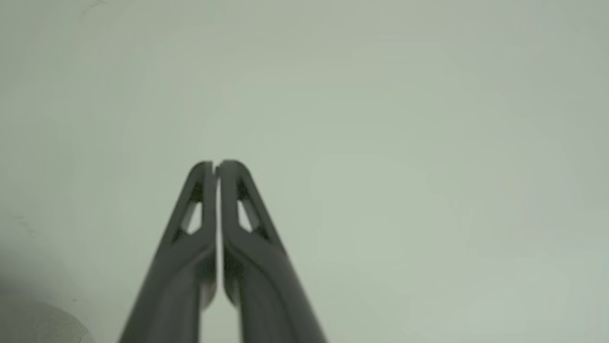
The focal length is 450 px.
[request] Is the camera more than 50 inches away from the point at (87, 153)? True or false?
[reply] False.
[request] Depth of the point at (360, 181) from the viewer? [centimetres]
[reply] Approximately 70.8 centimetres.
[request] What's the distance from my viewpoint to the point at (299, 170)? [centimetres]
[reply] Approximately 67.7 centimetres.
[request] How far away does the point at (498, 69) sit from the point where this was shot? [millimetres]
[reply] Approximately 626 millimetres.
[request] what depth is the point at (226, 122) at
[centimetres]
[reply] Approximately 60.4 centimetres.
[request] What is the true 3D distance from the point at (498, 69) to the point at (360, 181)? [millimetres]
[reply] Approximately 237 millimetres.
